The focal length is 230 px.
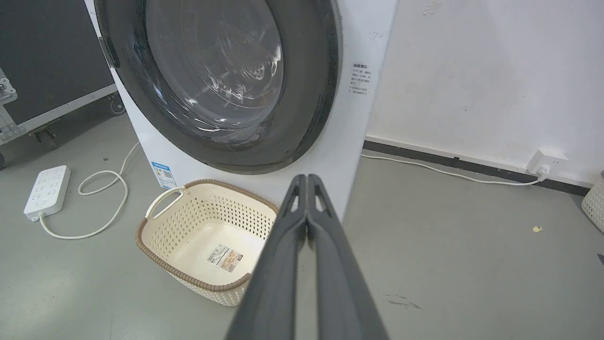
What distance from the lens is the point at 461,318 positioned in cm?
52.8

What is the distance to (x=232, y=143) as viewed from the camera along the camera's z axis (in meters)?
0.50

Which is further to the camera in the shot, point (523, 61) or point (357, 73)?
point (523, 61)

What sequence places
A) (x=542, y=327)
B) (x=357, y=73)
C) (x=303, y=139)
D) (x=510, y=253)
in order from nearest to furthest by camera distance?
(x=357, y=73)
(x=303, y=139)
(x=542, y=327)
(x=510, y=253)

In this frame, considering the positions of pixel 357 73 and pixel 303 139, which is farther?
pixel 303 139

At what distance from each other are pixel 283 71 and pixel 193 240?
0.54 m

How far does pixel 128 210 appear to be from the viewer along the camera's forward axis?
0.74 metres

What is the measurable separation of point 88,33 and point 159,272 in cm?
110.4

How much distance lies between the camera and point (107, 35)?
0.44 m

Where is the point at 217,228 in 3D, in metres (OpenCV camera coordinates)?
(-0.248, 0.179, 0.692)

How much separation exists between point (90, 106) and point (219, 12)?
51.45 inches

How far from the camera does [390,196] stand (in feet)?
2.74

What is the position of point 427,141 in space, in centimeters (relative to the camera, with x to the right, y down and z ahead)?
(51.9, -11.1, 93.7)

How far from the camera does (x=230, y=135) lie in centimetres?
50.6

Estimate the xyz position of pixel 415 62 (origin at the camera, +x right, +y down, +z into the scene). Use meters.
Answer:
(0.396, -0.369, 0.790)

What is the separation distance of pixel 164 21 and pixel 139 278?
0.60 meters

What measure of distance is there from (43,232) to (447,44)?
4.568 feet

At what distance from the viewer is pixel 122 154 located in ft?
3.18

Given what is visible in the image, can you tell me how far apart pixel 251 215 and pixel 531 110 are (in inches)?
38.87

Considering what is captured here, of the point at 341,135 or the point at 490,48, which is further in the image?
the point at 490,48

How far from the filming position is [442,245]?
26.76 inches

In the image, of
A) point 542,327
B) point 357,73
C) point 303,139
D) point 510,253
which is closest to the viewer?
point 357,73

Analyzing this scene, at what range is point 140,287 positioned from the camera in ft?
1.82
